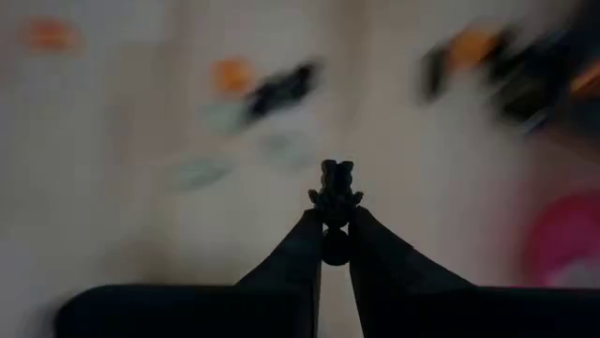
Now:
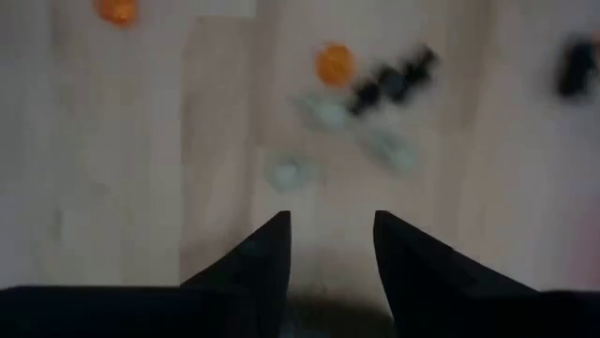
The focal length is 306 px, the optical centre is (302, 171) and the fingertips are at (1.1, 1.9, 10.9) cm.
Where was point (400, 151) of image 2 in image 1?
[296, 148]
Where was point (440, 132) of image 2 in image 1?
[330, 130]
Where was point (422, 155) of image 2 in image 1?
[316, 150]
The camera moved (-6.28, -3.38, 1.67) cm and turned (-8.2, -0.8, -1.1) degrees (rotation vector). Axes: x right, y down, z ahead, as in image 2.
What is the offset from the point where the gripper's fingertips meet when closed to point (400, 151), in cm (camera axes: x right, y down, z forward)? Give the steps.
Match in image 1: (296, 148)
Lens distortion: small
Without the rotation = (296, 148) rotated by (8.2, 0.8, 1.1) degrees = (301, 103)
Parallax in x = 301 − 400 = -99 px
Pixels from centre = 301 − 302 = -1 px
Depth = (focal length × move right − pixels from centre × move ahead) ÷ parallax = (306 × (-6.28) − (-1) × 1.67) ÷ (-99) = (-1921.68 − (-1.67)) ÷ (-99) = -1920.01 ÷ (-99) = 19.4 cm
Right of the camera = (x − centre x) × depth ÷ focal length = (400 − 302) × 19.4 ÷ 306 = 6.2 cm
Down from the camera = (y − centre y) × depth ÷ focal length = (151 − 171) × 19.4 ÷ 306 = -1.3 cm
Offset = (right, down, depth) − fingertips = (6.2, -1.3, 19.4) − (1.1, 1.9, 10.9) = (5.1, -3.2, 8.5) cm
Between the fingers? no
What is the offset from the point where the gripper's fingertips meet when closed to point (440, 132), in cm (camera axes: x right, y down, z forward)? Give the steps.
Match in image 1: (330, 130)
Lens distortion: small
Without the rotation = (330, 130) rotated by (8.2, 0.8, 1.1) degrees = (336, 85)
Parallax in x = 336 − 440 = -104 px
Pixels from centre = 336 − 302 = 34 px
Depth = (focal length × move right − pixels from centre × move ahead) ÷ parallax = (306 × (-6.28) − 34 × 1.67) ÷ (-104) = (-1921.68 − 56.78) ÷ (-104) = -1978.46 ÷ (-104) = 19.0 cm
Right of the camera = (x − centre x) × depth ÷ focal length = (440 − 302) × 19.0 ÷ 306 = 8.6 cm
Down from the camera = (y − centre y) × depth ÷ focal length = (132 − 171) × 19.0 ÷ 306 = -2.4 cm
Offset = (right, down, depth) − fingertips = (8.6, -2.4, 19.0) − (1.1, 1.9, 10.9) = (7.5, -4.3, 8.1) cm
Between the fingers? no
